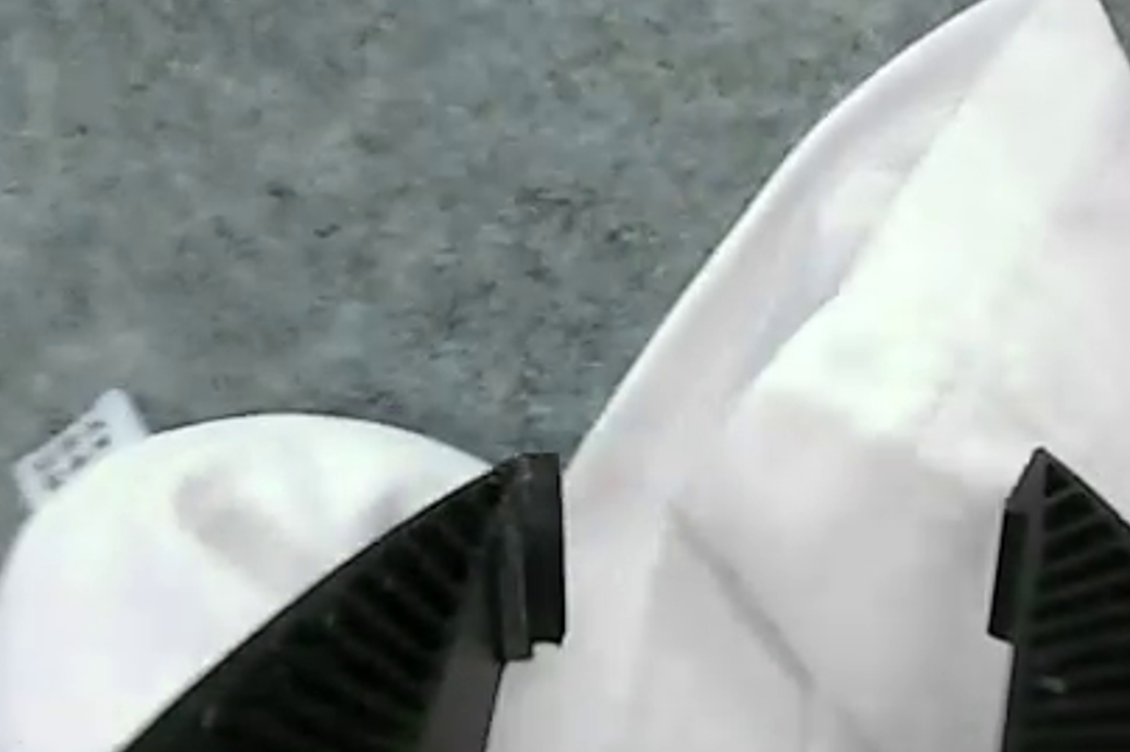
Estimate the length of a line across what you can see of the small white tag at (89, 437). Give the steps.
Real size ≈ 1.6 cm
Opposite edges: (17, 486), (136, 407)
Apparent size = √((136 − 17)² + (486 − 407)²) = 143 px
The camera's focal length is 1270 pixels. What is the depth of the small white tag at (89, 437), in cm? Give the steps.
Depth = focal length × real size ÷ apparent size = 1270 × 1.6 ÷ 143 = 14.2 cm
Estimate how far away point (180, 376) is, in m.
0.15
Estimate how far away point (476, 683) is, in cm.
10.8
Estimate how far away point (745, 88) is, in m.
0.16
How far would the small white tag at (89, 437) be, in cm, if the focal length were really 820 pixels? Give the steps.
Depth = focal length × real size ÷ apparent size = 820 × 1.6 ÷ 143 = 9.2 cm
